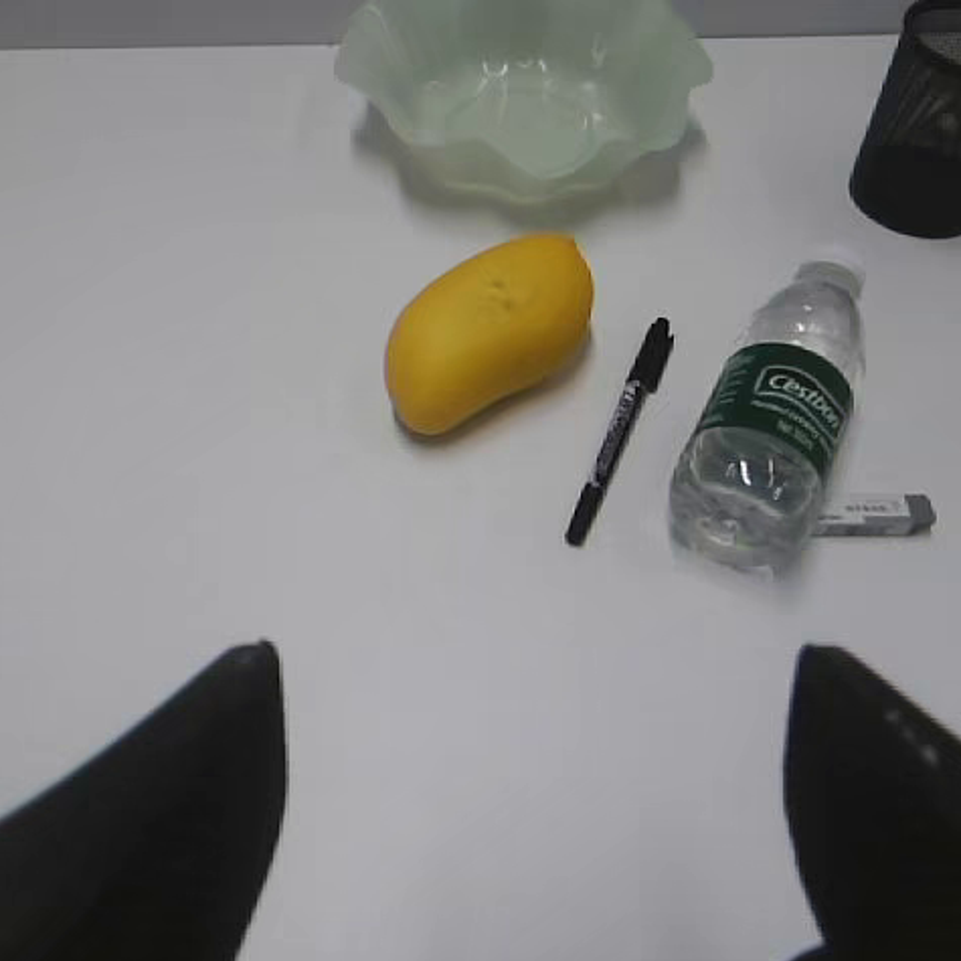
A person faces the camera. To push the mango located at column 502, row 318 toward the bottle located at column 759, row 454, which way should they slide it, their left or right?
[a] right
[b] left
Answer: b
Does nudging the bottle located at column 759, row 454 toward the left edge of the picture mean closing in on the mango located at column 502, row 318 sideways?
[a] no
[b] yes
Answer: b
